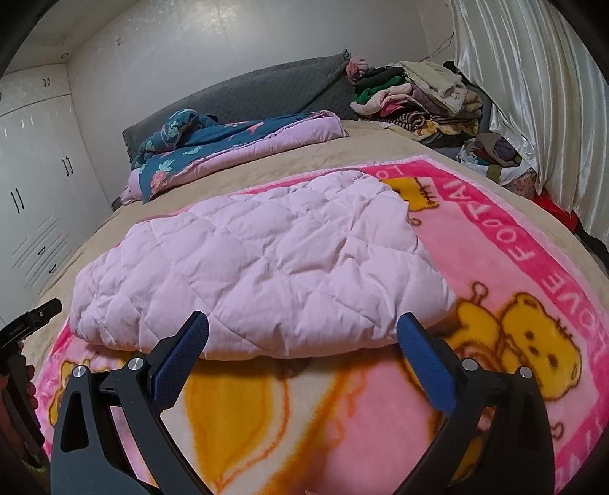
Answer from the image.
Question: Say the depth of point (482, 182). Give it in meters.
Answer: Approx. 0.449 m.

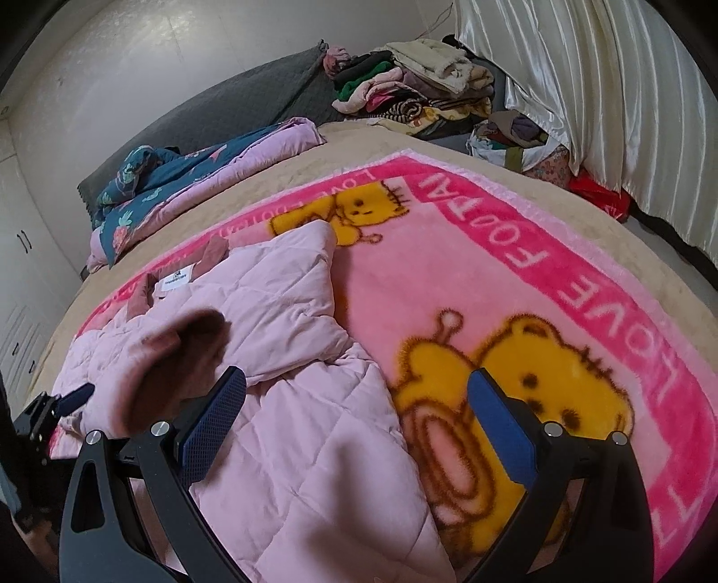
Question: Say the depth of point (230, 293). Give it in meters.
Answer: Approx. 0.271 m.

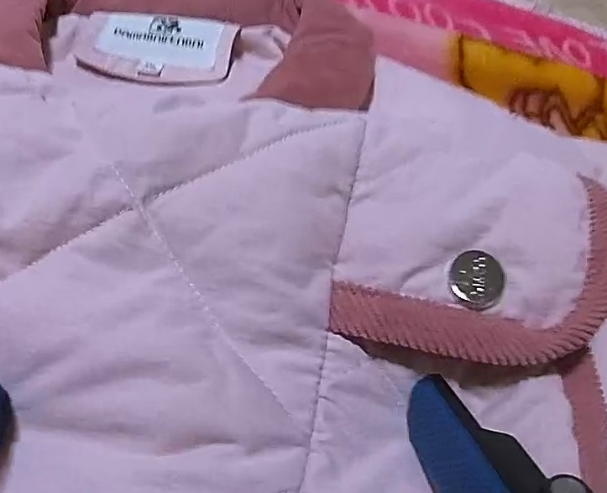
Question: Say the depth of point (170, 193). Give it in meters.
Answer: Approx. 0.121 m.

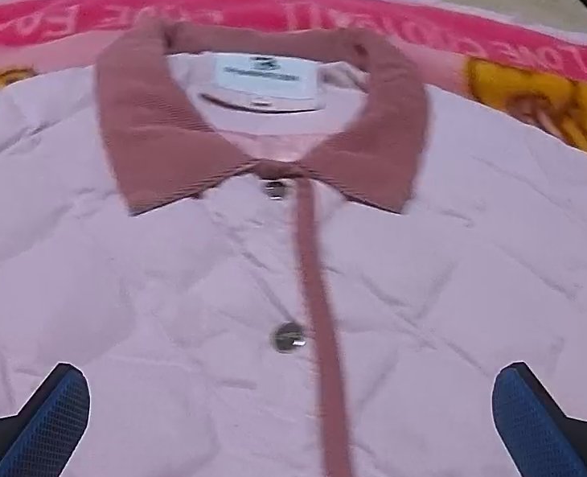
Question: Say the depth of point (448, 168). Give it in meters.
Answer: Approx. 0.307 m.

